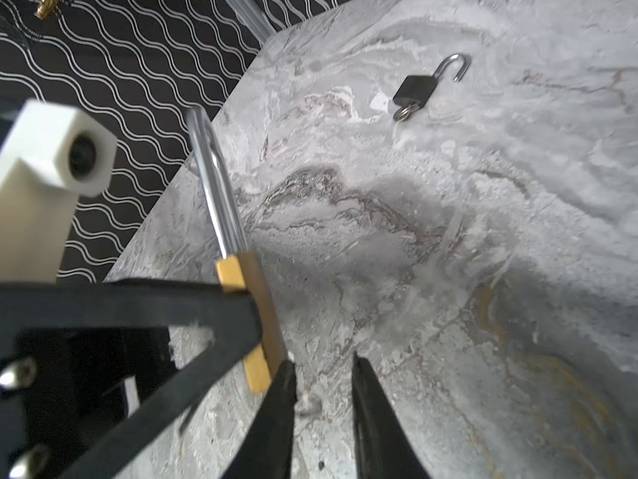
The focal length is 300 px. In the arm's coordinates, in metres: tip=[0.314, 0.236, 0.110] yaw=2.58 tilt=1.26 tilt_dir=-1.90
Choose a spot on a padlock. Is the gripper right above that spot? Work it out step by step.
Padlock: pixel (416, 90)
Where the gripper would land: (429, 416)
Gap right in the image: about 0.051 m, ignoring height (the point only appears left of the landing spot because of the viewpoint)
Gap up in the image: about 0.232 m
Image right, in the arm's axes = (cos(yaw), sin(yaw)) = (cos(2.58), sin(2.58)) = (-0.846, 0.533)
Image up, in the arm's axes = (-sin(yaw), cos(yaw)) = (-0.533, -0.846)
Move = gap right * image right + gap up * image up = 0.051 * (-0.846, 0.533) + 0.232 * (-0.533, -0.846) = (-0.167, -0.169) m
Target = tip + move = (0.314, 0.236) + (-0.167, -0.169) = (0.147, 0.067) m
Distance to move = sqrt((-0.167)^2 + (-0.169)^2) = 0.238 m
Lined up (within 0.02 m)? 0.238 >= 0.02, so no
